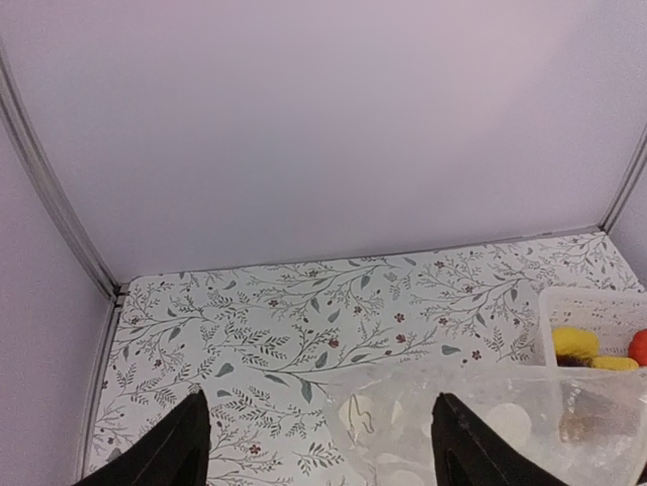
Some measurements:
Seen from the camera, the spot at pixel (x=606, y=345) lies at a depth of 456 mm.
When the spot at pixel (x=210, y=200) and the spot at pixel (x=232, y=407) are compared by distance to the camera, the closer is the spot at pixel (x=232, y=407).
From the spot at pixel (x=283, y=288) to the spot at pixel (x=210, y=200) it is 196 mm.
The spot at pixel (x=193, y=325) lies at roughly 546 mm from the camera.
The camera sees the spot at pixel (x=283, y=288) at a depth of 598 mm.
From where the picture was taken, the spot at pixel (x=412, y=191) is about 567 mm away.
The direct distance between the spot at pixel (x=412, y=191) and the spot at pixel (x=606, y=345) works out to 466 mm.
